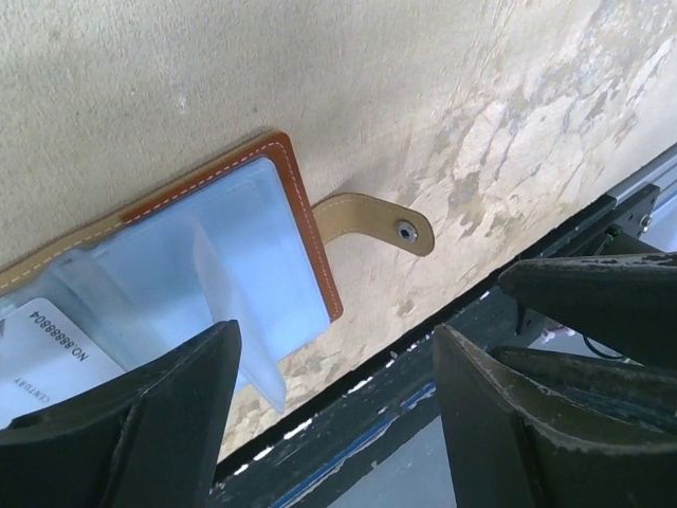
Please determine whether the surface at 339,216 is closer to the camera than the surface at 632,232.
Yes
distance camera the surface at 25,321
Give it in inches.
5.2in
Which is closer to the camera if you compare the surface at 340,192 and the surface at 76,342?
The surface at 76,342
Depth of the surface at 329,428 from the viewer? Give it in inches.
11.1in
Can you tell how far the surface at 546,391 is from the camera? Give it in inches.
3.5in
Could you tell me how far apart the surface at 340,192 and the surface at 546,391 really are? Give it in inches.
4.8in
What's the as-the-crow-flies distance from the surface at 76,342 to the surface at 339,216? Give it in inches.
4.1in
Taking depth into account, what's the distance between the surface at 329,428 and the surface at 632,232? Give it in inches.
14.1in
